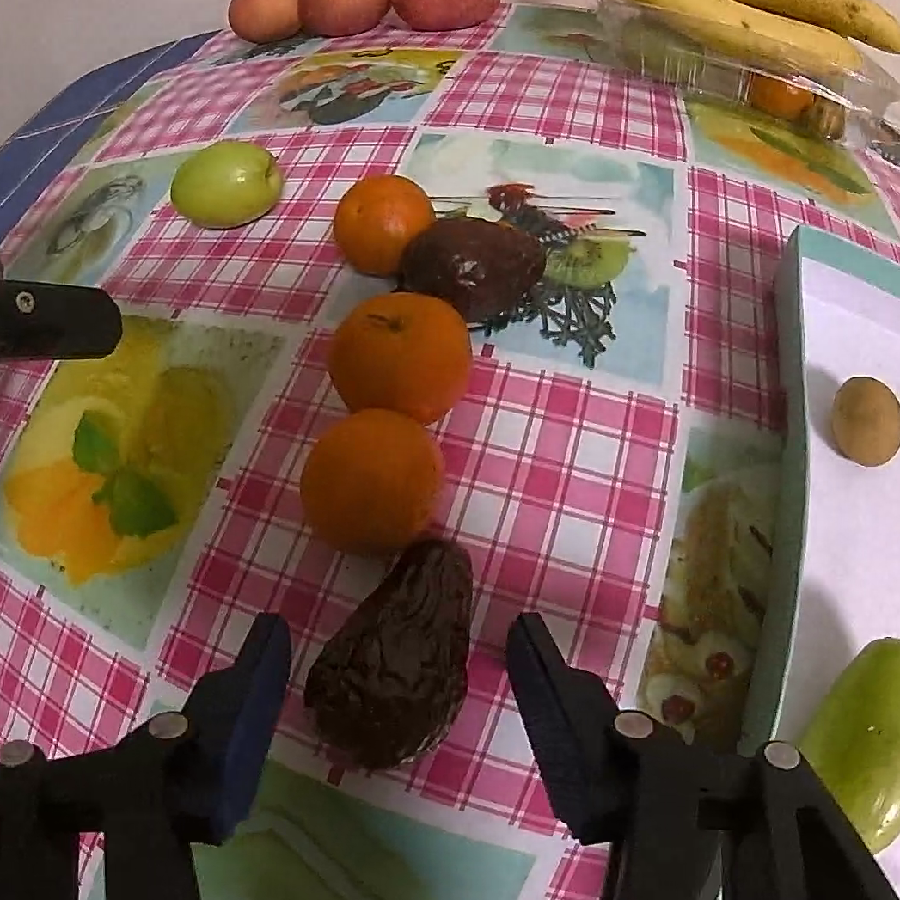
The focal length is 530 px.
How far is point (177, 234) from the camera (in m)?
0.212
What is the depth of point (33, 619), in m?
0.151
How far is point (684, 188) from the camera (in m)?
0.164
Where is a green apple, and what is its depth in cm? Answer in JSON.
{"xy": [226, 184], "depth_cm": 17.6}
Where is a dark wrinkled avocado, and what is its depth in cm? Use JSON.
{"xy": [388, 685], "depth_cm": 9.8}
